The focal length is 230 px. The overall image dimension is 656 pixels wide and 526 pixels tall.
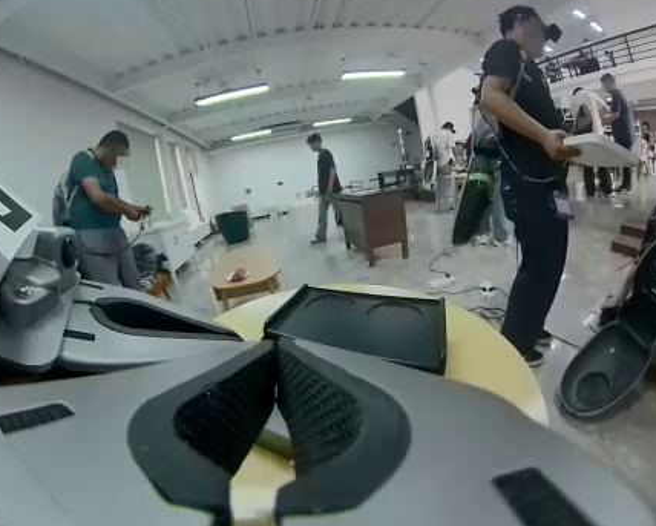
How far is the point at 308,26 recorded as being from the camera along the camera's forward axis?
1.987 meters

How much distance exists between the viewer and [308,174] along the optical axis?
16.043 feet

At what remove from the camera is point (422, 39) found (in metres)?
2.582

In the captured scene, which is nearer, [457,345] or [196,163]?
[457,345]

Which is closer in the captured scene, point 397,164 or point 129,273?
point 129,273

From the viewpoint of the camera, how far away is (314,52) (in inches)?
102.40

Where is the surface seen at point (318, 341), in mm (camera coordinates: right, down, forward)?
(-12, 110, 326)

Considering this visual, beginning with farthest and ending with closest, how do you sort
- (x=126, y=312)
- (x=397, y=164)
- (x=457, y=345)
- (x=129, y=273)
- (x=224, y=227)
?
1. (x=397, y=164)
2. (x=224, y=227)
3. (x=129, y=273)
4. (x=457, y=345)
5. (x=126, y=312)

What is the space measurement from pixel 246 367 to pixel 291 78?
457.5 centimetres

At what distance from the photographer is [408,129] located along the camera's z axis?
16.007ft

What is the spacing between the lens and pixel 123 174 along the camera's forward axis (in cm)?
222.7

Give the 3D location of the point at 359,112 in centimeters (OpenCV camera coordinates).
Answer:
(83.9, -333.0, 463.8)

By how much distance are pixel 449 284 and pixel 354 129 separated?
426.9 cm

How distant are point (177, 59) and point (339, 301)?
3400mm

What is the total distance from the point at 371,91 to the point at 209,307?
17.103 feet

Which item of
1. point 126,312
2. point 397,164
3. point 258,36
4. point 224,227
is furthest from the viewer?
point 397,164

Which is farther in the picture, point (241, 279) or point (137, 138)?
point (137, 138)

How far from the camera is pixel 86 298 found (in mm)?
93

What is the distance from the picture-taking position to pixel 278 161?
4.665 meters

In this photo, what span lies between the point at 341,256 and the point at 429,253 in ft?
3.397

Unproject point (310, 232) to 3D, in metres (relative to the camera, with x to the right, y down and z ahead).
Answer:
(-0.320, -0.568, 4.315)

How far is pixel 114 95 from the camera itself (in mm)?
1727

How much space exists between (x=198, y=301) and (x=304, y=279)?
1147 mm
